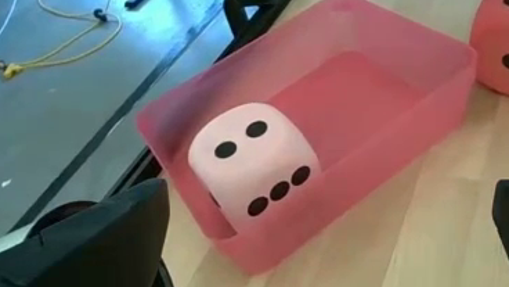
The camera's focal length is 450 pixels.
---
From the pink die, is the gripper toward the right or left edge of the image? right
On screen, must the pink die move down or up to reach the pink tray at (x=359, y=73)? up
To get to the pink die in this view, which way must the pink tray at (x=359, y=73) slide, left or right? left
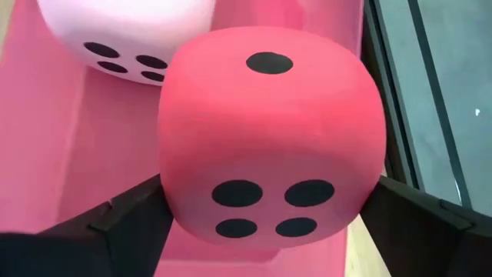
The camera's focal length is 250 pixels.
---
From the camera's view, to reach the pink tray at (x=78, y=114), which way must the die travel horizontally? left
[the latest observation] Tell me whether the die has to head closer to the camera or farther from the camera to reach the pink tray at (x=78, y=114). farther
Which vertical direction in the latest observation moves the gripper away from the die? down
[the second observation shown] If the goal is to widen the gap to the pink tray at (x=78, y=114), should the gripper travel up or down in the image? down
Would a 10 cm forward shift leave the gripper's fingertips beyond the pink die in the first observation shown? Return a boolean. false
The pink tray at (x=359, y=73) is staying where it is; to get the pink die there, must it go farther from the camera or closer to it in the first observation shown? farther
